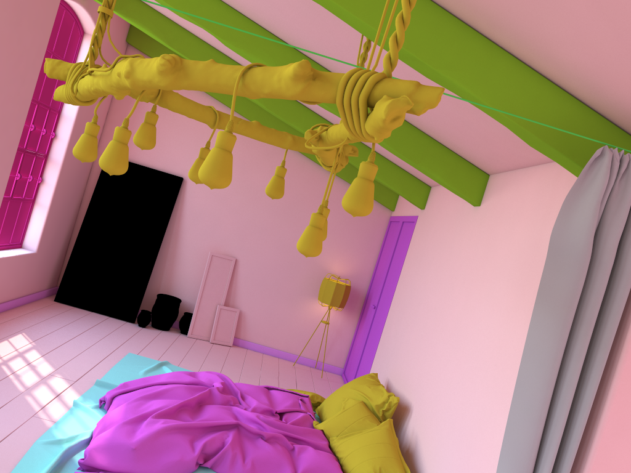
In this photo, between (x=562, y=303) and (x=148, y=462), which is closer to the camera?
(x=562, y=303)

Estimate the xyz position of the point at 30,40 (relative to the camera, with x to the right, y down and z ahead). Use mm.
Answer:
(-2827, -2003, 5421)

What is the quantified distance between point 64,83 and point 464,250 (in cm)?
537

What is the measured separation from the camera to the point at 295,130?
8099mm

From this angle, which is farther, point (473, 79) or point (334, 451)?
point (334, 451)

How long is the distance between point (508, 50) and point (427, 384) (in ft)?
9.64

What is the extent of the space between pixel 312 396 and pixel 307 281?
9.23ft

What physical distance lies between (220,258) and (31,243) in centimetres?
251

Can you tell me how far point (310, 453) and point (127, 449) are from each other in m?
1.34

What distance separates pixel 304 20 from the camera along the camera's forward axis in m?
3.82

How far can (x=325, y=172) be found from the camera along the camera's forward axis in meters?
8.29

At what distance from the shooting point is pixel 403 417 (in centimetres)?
502

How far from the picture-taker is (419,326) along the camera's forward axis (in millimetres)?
5365

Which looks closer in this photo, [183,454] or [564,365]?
[564,365]

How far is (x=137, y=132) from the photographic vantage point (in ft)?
8.17

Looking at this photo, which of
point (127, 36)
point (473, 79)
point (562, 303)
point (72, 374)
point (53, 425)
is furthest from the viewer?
point (127, 36)

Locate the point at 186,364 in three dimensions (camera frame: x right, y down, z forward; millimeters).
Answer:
(-1584, 1491, 6703)

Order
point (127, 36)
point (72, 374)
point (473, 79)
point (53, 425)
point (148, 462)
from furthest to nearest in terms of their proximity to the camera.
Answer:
point (127, 36), point (72, 374), point (53, 425), point (148, 462), point (473, 79)

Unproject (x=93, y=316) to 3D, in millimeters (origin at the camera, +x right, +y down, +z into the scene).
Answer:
(-3061, 1015, 7551)

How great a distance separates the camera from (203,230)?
323 inches

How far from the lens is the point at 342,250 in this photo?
8.36 meters

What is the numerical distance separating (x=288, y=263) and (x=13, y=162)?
3.95m

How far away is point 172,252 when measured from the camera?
8199 millimetres
